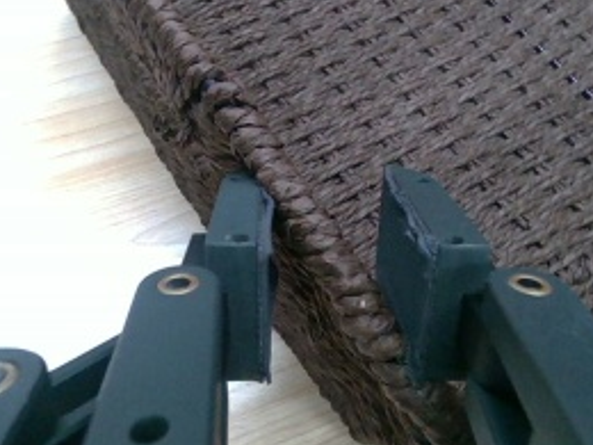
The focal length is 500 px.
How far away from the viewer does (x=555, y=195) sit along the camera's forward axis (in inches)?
7.84

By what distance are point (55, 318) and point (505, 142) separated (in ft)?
0.652

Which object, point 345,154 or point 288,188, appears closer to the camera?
point 288,188

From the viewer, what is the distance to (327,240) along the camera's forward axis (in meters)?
0.099

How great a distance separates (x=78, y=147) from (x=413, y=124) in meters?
0.151

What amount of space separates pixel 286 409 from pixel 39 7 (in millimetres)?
231

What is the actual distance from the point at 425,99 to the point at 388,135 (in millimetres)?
27

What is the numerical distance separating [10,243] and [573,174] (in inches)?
9.34

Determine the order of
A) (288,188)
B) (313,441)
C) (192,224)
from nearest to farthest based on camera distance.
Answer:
(288,188) < (313,441) < (192,224)

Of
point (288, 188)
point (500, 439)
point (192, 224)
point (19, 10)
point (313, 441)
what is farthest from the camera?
point (19, 10)

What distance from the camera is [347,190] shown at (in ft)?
0.652

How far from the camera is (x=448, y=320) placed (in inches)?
3.25

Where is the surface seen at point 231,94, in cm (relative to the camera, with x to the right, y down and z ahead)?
(-1.5, -2.9, 11.3)

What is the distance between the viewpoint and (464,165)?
0.670 ft

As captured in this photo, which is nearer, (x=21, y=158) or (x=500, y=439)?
(x=500, y=439)

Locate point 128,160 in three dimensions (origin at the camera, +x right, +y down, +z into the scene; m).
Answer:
(-0.076, -0.028, 0.223)

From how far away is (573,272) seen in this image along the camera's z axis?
0.184 metres

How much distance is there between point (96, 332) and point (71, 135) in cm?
9.2

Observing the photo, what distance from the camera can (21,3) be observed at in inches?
9.95

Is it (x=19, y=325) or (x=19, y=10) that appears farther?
(x=19, y=10)

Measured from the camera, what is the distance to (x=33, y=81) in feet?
0.774

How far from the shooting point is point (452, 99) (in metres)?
0.219

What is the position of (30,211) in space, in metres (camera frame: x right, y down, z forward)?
(-0.115, -0.005, 0.213)
